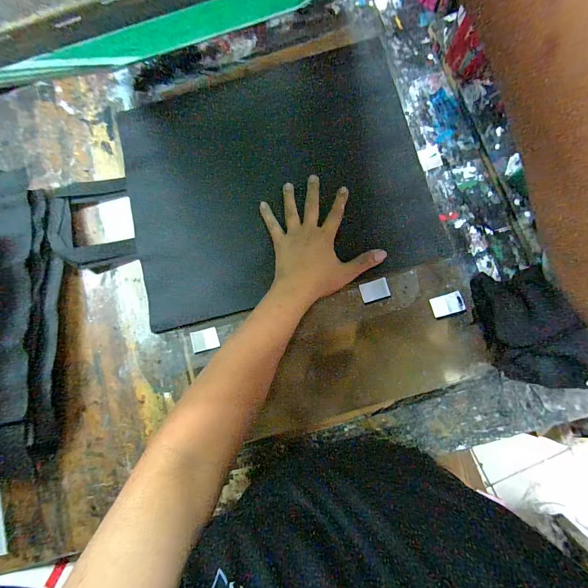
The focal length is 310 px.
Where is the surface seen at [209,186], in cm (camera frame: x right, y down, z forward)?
(-13.4, -17.0, 49.6)

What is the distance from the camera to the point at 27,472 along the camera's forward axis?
0.440 m

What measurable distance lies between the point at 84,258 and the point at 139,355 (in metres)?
0.178

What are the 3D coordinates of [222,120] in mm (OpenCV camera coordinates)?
(-116, -283, 509)

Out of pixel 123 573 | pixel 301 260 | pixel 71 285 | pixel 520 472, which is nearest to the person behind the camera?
pixel 123 573

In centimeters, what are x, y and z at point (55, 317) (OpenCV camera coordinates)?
(-34.7, 3.4, 45.6)

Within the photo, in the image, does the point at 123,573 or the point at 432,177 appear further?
the point at 432,177

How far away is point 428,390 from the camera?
16.76 inches

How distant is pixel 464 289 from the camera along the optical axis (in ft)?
1.427

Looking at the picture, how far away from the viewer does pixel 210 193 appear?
49.6cm

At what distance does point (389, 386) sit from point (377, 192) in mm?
282

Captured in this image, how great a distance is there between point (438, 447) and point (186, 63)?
2.293ft

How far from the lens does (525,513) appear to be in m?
1.149

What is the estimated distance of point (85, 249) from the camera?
0.489 m

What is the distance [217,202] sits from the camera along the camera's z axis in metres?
0.495

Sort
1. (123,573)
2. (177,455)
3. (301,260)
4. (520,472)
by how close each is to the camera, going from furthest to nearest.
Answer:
1. (520,472)
2. (301,260)
3. (177,455)
4. (123,573)

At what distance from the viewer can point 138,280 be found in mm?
481

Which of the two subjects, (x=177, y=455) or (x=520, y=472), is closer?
(x=177, y=455)

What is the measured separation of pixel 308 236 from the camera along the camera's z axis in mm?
439

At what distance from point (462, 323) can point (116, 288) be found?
0.510m

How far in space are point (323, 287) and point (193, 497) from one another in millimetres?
273

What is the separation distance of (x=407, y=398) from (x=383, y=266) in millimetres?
184
